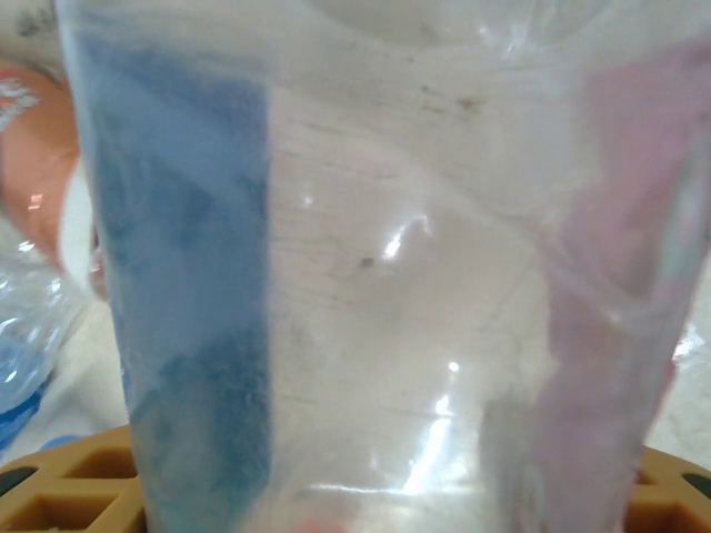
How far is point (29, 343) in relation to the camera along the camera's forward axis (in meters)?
0.21

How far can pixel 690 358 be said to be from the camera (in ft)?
0.51

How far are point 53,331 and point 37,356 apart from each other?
0.044 feet

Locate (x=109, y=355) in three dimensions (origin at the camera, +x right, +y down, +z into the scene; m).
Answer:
(-0.118, 0.045, 0.210)

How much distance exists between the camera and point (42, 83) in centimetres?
15.1

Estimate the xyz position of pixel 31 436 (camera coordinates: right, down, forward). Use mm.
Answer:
(-159, 86, 215)

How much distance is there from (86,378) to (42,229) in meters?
0.11

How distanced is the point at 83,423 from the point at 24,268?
0.08 m

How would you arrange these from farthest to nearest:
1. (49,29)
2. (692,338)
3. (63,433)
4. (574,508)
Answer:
(63,433) → (49,29) → (692,338) → (574,508)

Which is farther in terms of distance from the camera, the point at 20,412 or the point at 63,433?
the point at 63,433

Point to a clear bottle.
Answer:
(378,279)

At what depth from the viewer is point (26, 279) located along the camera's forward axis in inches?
8.34

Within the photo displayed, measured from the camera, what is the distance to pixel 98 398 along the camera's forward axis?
21.5 cm

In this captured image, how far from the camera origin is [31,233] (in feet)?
0.47

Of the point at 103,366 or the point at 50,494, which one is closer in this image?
the point at 50,494

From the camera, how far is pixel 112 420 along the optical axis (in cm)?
21.4

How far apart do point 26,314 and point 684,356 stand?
28.7 cm

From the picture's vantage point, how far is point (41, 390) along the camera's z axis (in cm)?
20.8
